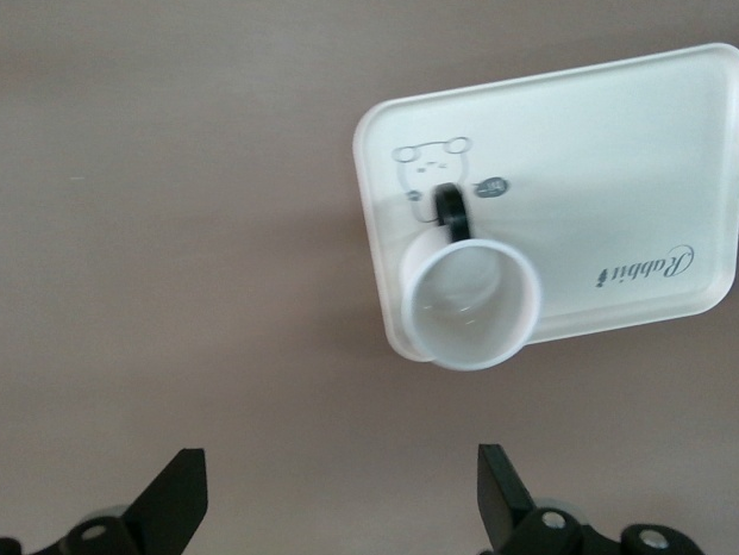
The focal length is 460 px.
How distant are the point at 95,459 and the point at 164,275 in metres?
0.204

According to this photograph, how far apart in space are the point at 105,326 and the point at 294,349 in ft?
0.541

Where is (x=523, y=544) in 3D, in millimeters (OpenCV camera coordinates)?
(32, 56, 95)

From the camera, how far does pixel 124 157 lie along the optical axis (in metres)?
0.360

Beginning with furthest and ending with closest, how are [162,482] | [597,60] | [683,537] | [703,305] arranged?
[703,305] → [597,60] → [162,482] → [683,537]

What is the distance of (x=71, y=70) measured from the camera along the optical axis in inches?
13.41

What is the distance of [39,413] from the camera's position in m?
0.423

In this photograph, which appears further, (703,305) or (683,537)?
(703,305)

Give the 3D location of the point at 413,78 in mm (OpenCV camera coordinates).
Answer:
(33, -151, 350)

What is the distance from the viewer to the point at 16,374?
0.411m

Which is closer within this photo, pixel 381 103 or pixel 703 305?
pixel 381 103

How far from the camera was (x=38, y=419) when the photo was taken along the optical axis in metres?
0.425

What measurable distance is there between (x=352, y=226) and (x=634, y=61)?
0.251 meters

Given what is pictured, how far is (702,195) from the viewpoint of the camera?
15.14 inches

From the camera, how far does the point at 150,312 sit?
1.306 ft

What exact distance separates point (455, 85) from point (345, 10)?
9.7 cm

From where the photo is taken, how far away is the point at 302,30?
1.109ft

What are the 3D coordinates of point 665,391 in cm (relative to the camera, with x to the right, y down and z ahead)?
(28.8, 11.0, 44.0)

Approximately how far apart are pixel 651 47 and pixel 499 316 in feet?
0.776

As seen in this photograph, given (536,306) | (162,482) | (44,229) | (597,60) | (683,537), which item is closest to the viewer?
(683,537)

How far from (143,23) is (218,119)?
0.081 m

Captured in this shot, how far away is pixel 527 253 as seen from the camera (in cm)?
39.5

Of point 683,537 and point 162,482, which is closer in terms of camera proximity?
point 683,537
